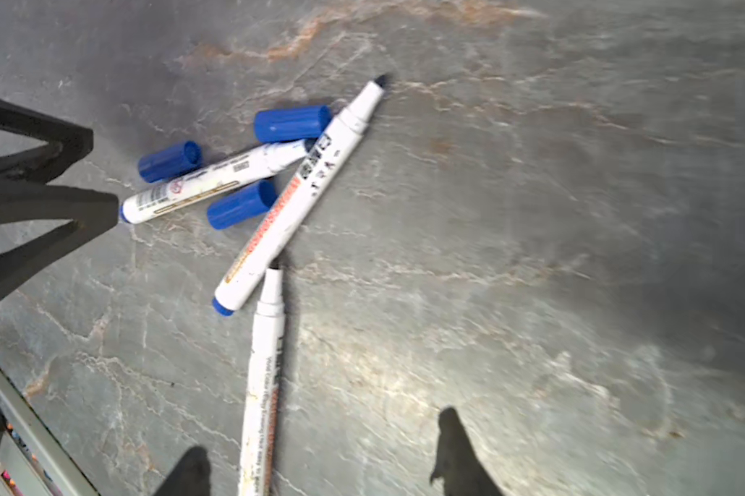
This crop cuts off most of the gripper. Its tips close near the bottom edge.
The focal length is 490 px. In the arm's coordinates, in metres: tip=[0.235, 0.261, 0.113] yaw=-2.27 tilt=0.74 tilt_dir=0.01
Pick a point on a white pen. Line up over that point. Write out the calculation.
White pen: at (267, 330)
Going straight down, the gripper lands at: (462, 357)
Gap right in the image ≈ -0.082 m
Gap up in the image ≈ 0.004 m
Image right, in the arm's axes = (cos(yaw), sin(yaw)) = (cos(-2.27), sin(-2.27)) = (-0.644, -0.765)
Image up, in the arm's axes = (-sin(yaw), cos(yaw)) = (0.765, -0.644)
Move = gap right × image right + gap up × image up = -0.082 × (-0.644, -0.765) + 0.004 × (0.765, -0.644) = (0.056, 0.060) m
Target = tip + move = (0.235, 0.261) + (0.056, 0.060) = (0.291, 0.321) m
Distance to move = √(0.056² + 0.060²) = 0.082 m
Lined up before moving (within 0.02 m)? 0.082 ≥ 0.02, so no
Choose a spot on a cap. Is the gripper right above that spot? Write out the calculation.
Cap: at (181, 159)
Going straight down, the gripper lands at: (462, 357)
Gap right in the image ≈ -0.137 m
Gap up in the image ≈ 0.079 m
Image right, in the arm's axes = (cos(yaw), sin(yaw)) = (cos(-2.27), sin(-2.27)) = (-0.644, -0.765)
Image up, in the arm's axes = (-sin(yaw), cos(yaw)) = (0.765, -0.644)
Move = gap right × image right + gap up × image up = -0.137 × (-0.644, -0.765) + 0.079 × (0.765, -0.644) = (0.149, 0.054) m
Target = tip + move = (0.235, 0.261) + (0.149, 0.054) = (0.384, 0.315) m
Distance to move = √(0.149² + 0.054²) = 0.158 m
Lined up (within 0.02 m)? 0.158 ≥ 0.02, so no
